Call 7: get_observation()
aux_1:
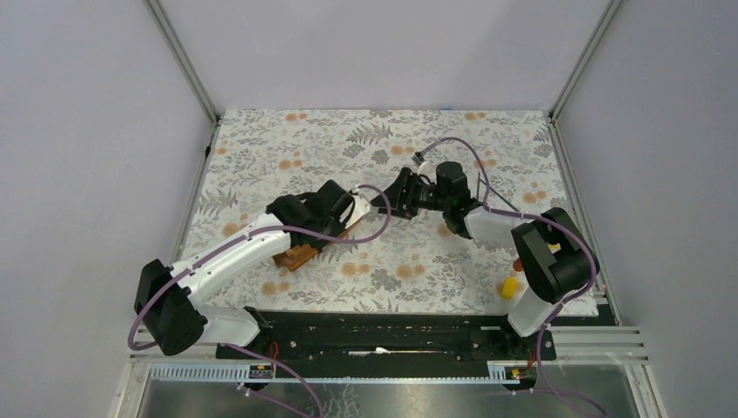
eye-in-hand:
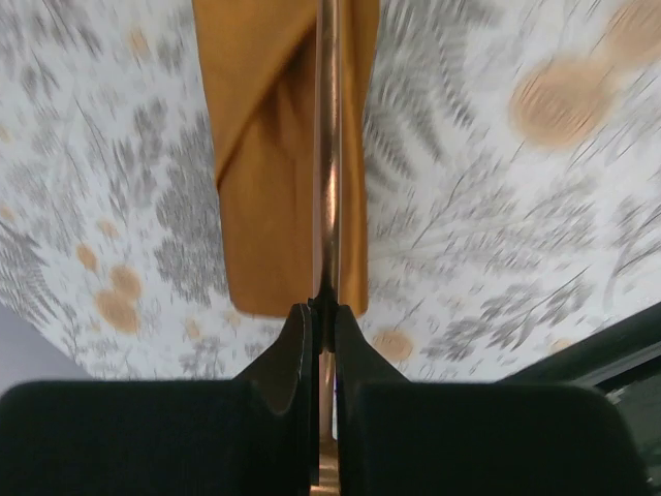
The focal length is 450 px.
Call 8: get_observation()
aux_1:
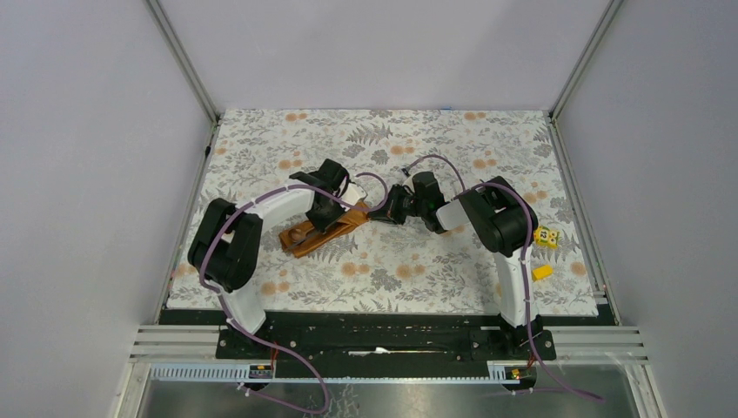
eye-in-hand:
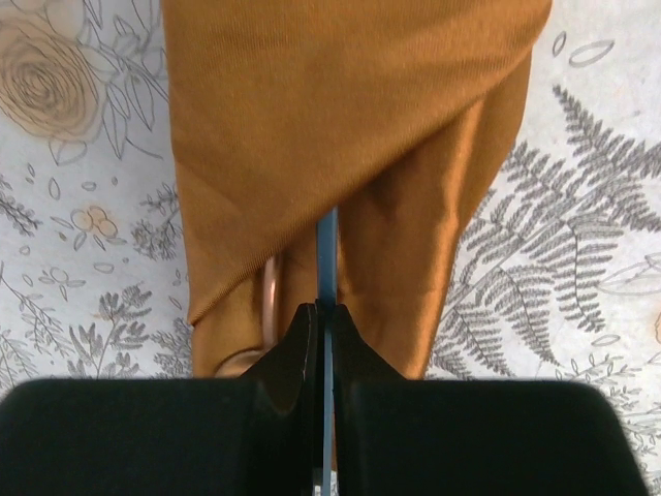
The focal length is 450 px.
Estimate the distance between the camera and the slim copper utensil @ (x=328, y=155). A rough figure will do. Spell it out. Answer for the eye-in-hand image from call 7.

Twelve centimetres.

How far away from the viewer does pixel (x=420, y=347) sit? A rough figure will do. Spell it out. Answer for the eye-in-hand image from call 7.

Twenty-nine centimetres.

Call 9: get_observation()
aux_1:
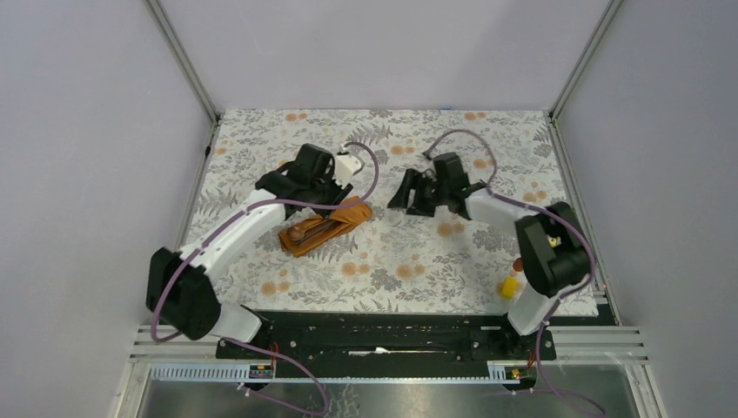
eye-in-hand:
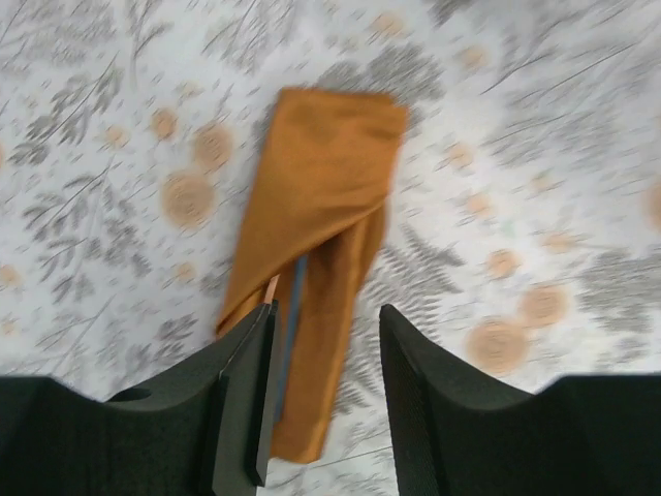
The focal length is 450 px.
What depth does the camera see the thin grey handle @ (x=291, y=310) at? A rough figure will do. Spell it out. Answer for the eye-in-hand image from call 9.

Thirty centimetres.

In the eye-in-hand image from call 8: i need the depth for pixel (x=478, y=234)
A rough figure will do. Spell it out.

Fourteen centimetres.

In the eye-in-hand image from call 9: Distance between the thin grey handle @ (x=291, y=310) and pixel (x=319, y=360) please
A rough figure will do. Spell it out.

Four centimetres.

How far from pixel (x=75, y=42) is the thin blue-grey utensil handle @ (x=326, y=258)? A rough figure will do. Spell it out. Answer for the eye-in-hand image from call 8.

Ten centimetres.

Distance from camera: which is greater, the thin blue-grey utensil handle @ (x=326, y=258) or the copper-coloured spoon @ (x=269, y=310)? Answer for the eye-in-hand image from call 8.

The copper-coloured spoon.

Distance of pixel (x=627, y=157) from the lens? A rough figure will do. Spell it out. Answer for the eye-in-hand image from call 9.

Twenty-eight centimetres.

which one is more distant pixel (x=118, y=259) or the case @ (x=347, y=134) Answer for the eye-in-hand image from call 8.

Pixel (x=118, y=259).

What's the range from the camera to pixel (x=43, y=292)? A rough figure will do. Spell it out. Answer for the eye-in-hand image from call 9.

Thirty-four centimetres.

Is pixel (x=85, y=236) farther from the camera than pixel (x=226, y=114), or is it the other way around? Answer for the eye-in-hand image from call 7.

Pixel (x=85, y=236).

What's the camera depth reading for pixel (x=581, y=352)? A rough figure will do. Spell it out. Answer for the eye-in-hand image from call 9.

Twenty-nine centimetres.

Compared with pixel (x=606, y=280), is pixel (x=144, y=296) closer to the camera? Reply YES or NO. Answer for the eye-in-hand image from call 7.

NO.

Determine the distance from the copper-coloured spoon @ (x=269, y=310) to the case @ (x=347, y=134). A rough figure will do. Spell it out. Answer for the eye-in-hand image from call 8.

Eight centimetres.

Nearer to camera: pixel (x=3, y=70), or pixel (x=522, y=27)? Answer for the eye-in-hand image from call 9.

Pixel (x=522, y=27).

